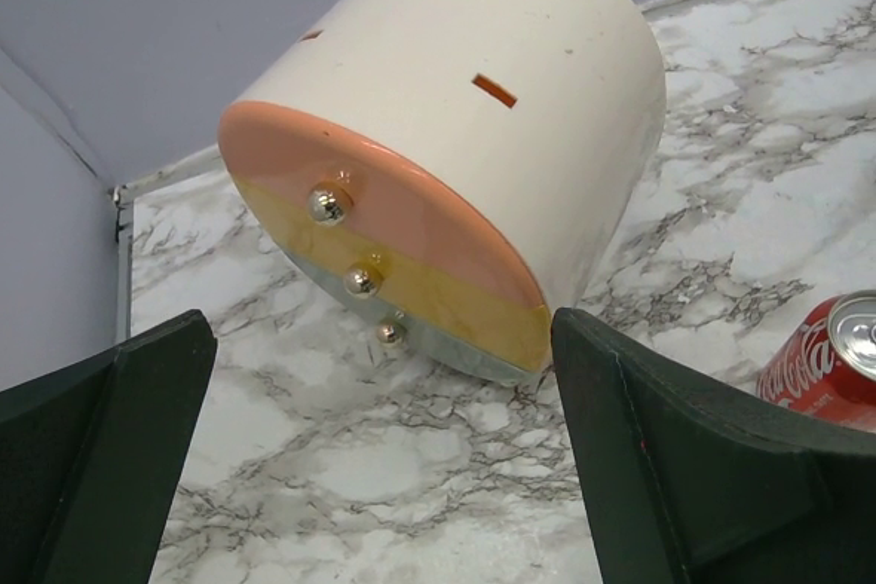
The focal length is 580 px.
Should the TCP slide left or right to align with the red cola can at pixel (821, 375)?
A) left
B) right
B)
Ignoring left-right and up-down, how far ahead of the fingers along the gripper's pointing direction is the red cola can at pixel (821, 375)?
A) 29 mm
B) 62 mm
B)
